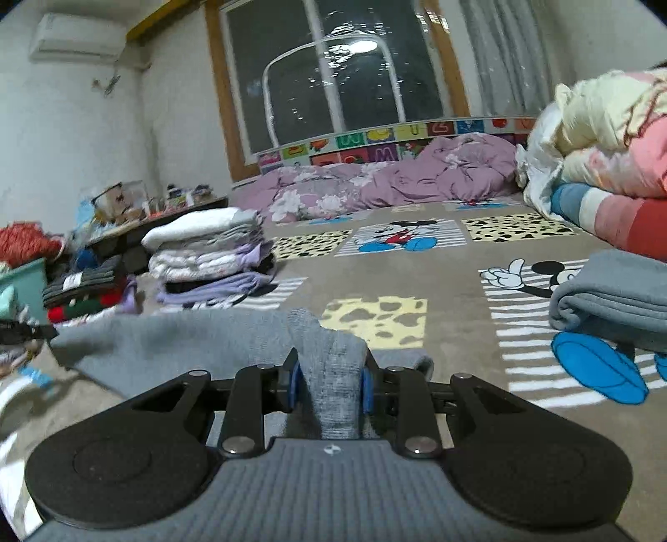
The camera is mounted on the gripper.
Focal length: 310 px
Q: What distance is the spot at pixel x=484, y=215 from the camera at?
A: 0.85m.
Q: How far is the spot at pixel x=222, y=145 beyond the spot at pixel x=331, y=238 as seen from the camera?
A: 0.96m.
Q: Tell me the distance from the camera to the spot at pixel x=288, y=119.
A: 1.72m.
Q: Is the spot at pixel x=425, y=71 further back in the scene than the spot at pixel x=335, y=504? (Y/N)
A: Y.
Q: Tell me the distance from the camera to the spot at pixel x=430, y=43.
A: 1.36m.
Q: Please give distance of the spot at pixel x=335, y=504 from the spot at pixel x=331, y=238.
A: 0.90m.
